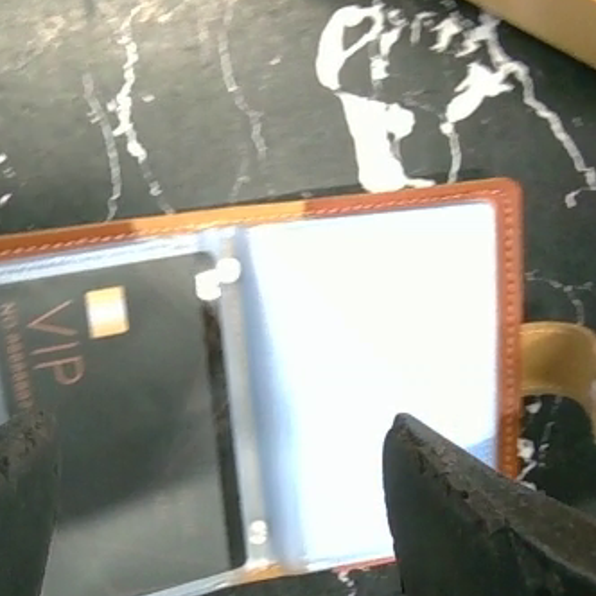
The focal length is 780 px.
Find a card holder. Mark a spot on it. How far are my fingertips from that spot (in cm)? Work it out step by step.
Where the fingertips would meet: pixel (217, 428), depth ≈ 14.9 cm
Card holder: pixel (225, 338), depth ≈ 19.0 cm
Forward = object depth − fingertip depth = 19.0 − 14.9 = 4.1 cm
Right of the fingertips ≈ 0.1 cm
Down from the fingertips ≈ -1.7 cm
Distance = √(forward² + right² + down²) = √(4.1² + 0.1² + (-1.7)²) = 4.4 cm
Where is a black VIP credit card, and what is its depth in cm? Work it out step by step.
Position in the image: (108, 345)
Opposite edges: (97, 269), (152, 591)
Size in pixels = √((152 − 97)² + (591 − 269)²) = 327 px
Actual size ≈ 8.4 cm
Depth = focal length × actual size ÷ size in pixels = 780 × 8.4 ÷ 327 = 20.0 cm
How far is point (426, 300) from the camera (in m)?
0.20
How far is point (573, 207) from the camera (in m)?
0.22
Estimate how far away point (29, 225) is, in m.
0.18
